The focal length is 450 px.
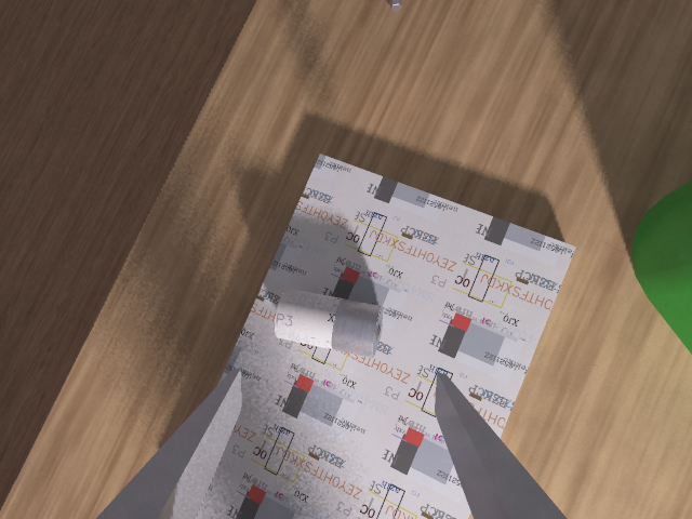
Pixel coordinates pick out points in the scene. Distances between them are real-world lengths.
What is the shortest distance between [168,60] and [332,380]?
49.97 inches

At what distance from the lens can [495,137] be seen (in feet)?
0.833

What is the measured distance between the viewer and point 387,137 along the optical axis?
0.870 ft

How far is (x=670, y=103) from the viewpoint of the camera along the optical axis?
24.0 cm

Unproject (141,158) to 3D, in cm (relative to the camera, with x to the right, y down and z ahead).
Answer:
(-55.0, -27.1, 121.1)

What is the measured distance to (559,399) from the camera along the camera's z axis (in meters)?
0.230

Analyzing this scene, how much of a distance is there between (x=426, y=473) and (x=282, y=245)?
0.139 metres

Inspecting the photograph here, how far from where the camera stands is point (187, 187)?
0.931 feet

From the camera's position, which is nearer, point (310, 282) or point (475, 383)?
point (475, 383)

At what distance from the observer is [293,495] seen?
0.762ft

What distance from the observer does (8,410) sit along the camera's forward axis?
1.175m

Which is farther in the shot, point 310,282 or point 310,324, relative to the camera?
point 310,282

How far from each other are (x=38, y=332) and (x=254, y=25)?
122.4 cm

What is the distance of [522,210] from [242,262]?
16.3 centimetres

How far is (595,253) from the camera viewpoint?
236 millimetres

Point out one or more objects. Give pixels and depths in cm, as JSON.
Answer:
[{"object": "battery", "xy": [329, 322], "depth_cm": 21.5}, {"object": "book", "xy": [381, 408], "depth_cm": 23.1}]

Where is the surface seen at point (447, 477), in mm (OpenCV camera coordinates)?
(49, 107, 221)

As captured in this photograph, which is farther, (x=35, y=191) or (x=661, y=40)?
(x=35, y=191)
